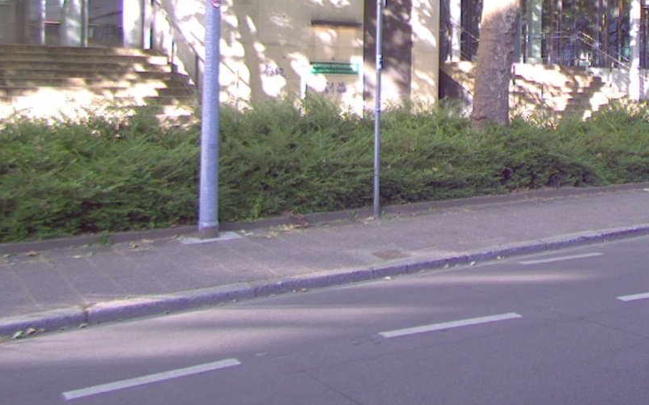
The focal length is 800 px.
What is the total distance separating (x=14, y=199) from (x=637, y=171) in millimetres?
8467

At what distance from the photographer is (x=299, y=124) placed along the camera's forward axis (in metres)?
10.4

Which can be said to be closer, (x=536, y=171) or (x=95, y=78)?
(x=536, y=171)

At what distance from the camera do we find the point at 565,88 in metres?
20.6

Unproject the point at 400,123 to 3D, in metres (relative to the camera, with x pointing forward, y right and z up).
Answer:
(10.82, 1.01, 1.01)

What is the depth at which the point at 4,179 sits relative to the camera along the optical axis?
8.32 meters

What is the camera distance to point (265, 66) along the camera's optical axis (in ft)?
57.1

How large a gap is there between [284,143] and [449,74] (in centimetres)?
1191

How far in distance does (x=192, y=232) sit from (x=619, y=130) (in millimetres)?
7579

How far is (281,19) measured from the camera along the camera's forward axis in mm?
17470

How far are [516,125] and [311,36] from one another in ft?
24.9

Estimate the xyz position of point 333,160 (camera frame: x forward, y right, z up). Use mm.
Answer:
(9704, 126, 478)

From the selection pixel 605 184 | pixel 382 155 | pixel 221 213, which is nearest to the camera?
pixel 221 213

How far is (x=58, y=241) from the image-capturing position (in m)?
8.01

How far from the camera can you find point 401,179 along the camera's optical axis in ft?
32.2

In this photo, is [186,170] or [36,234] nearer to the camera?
[36,234]

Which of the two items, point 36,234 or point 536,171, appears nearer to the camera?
point 36,234

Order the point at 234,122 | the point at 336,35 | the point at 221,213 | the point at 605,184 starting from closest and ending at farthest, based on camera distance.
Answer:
the point at 221,213 < the point at 234,122 < the point at 605,184 < the point at 336,35

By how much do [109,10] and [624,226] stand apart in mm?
17422

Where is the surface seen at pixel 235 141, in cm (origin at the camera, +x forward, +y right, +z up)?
(970, -100, 69)

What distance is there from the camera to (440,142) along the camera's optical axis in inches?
412

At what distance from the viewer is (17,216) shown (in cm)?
799

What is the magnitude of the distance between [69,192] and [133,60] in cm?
895
